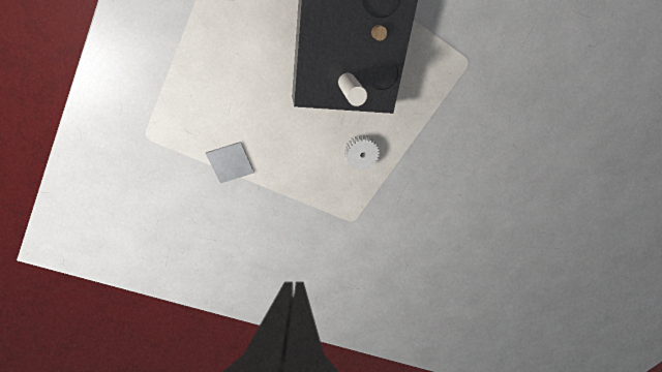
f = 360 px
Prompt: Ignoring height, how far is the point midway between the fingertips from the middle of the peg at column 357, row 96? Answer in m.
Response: 0.10

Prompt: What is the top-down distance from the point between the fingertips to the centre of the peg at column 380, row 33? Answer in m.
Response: 0.14

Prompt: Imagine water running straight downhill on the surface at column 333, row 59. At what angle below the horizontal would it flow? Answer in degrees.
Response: 0

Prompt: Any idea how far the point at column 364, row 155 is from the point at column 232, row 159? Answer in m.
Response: 0.21

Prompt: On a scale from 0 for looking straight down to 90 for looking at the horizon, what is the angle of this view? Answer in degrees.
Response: 32

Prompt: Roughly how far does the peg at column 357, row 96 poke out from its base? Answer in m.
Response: 0.07

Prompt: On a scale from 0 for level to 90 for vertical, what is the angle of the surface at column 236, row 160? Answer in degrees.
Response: 0

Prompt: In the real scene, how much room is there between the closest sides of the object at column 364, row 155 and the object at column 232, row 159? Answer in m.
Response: 0.15

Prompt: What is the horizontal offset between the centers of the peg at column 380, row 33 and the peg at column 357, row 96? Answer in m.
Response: 0.07

